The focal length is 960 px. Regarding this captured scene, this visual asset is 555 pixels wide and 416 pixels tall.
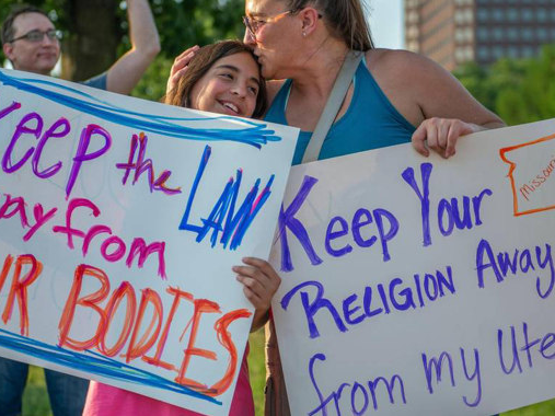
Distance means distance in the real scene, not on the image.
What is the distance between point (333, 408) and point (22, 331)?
34.5 inches

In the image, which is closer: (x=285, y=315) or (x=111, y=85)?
(x=285, y=315)

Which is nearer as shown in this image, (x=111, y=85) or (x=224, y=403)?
(x=224, y=403)

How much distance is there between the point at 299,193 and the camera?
2.65m

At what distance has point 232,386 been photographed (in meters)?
2.49

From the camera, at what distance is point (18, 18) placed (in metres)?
3.79

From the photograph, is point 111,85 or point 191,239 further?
point 111,85

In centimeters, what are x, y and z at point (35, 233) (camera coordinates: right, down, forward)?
(-68, 7, 269)

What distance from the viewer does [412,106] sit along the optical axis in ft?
8.81

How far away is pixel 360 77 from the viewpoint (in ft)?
8.86

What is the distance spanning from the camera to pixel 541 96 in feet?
146

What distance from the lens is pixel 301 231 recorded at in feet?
8.73

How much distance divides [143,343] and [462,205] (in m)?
0.96

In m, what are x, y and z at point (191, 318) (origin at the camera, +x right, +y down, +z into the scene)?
(-0.23, 0.29, 2.53)

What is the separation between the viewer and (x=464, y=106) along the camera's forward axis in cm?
270

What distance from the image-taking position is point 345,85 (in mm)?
2687

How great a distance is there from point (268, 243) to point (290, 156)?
244 millimetres

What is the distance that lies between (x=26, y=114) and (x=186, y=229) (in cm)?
62

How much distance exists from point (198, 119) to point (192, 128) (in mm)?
31

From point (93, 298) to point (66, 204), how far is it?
0.29 meters

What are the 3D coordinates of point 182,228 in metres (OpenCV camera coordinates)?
(-0.26, 0.05, 2.60)
